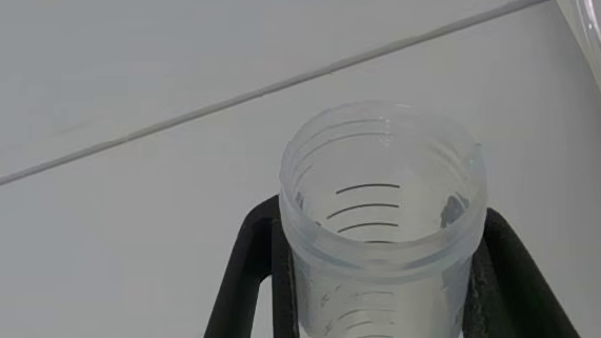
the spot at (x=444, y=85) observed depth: 40 centimetres
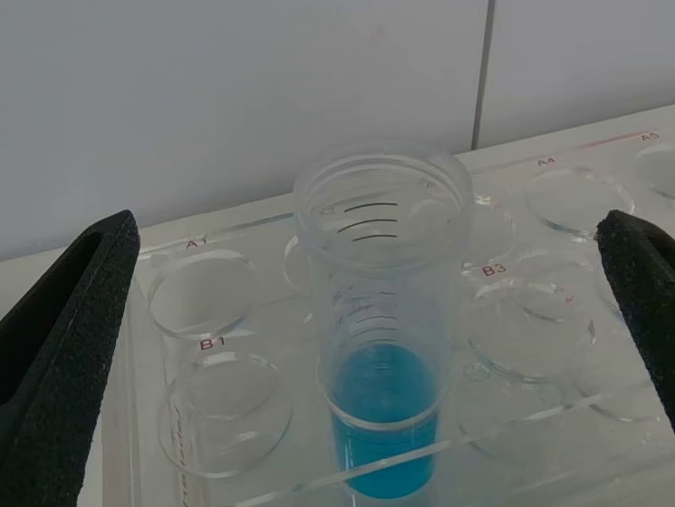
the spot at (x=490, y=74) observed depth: 30 centimetres
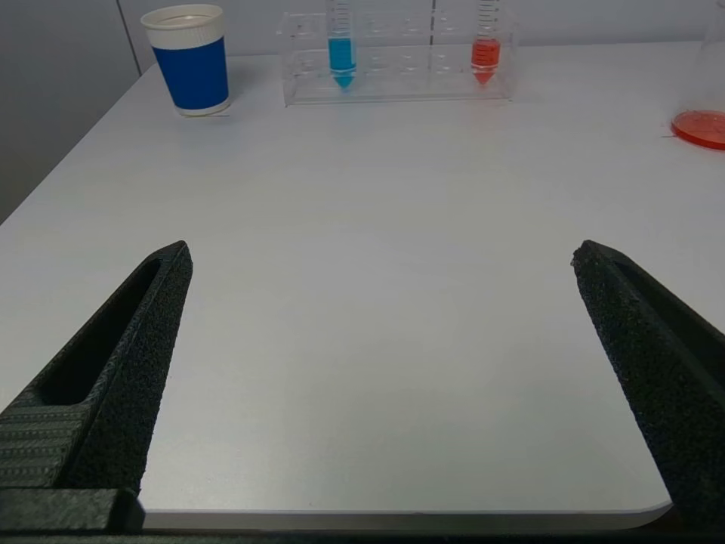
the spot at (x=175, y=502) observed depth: 21 centimetres
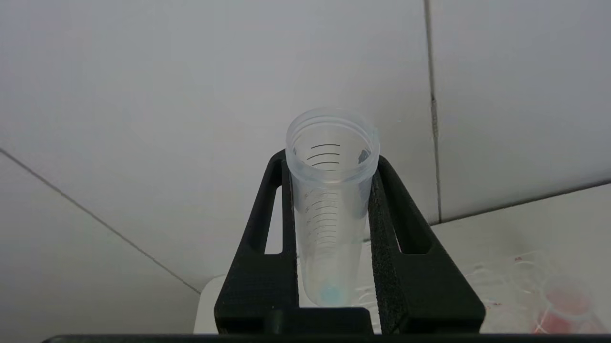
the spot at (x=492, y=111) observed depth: 31 centimetres
